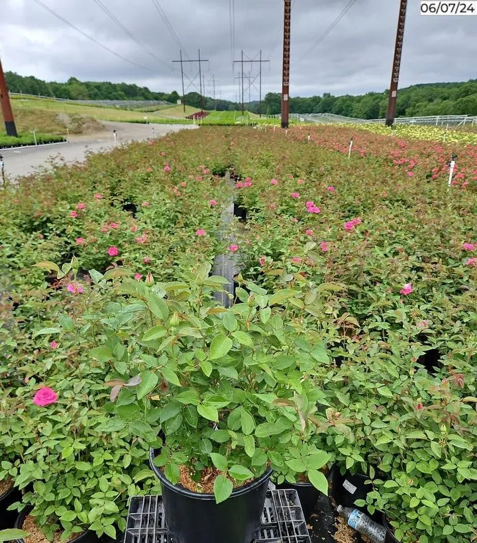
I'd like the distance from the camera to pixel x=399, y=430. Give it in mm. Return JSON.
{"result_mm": 1261}
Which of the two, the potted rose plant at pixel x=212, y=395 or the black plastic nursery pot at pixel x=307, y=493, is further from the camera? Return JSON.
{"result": "black plastic nursery pot"}
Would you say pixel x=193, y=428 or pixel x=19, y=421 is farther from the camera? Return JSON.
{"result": "pixel x=19, y=421"}
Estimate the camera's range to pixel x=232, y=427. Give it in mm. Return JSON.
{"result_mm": 937}
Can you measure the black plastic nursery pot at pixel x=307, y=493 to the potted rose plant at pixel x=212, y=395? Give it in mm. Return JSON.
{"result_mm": 699}
